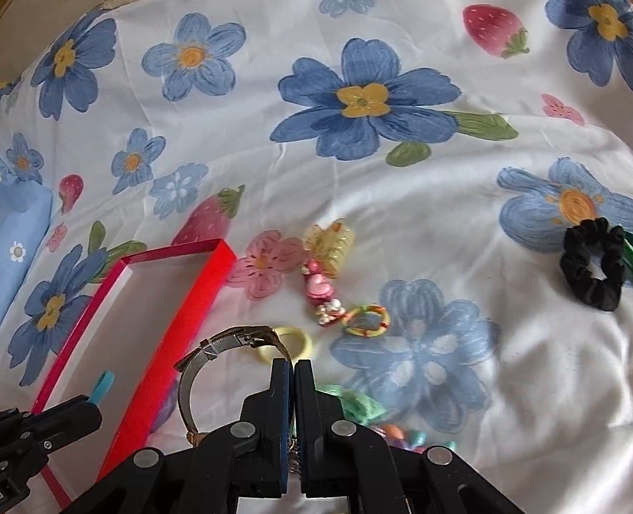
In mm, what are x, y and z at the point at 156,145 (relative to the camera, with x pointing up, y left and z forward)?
(215, 289, 498)

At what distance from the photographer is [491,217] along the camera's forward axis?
0.230 m

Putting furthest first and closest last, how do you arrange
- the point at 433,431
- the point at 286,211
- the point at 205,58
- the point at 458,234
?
the point at 205,58, the point at 286,211, the point at 458,234, the point at 433,431

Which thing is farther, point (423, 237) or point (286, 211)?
point (286, 211)

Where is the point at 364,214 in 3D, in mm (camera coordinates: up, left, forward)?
(38, -43, 277)

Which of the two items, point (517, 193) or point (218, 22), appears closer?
point (517, 193)

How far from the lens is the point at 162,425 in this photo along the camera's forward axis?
7.52 inches

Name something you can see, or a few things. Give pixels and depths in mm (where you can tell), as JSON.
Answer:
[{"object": "black scrunchie", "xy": [593, 269]}, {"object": "tray", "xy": [180, 324], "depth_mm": 229}, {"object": "metal-band watch", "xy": [225, 345]}]

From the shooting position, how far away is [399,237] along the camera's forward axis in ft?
0.817

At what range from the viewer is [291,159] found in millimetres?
390

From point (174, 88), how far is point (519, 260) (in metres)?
0.549

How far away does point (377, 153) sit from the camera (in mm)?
345

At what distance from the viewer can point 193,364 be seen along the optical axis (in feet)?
0.437

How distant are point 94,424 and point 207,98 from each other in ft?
1.644

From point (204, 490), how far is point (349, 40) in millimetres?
546

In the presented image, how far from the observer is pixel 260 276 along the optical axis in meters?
0.279

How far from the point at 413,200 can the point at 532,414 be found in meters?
0.196

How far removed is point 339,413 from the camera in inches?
3.42
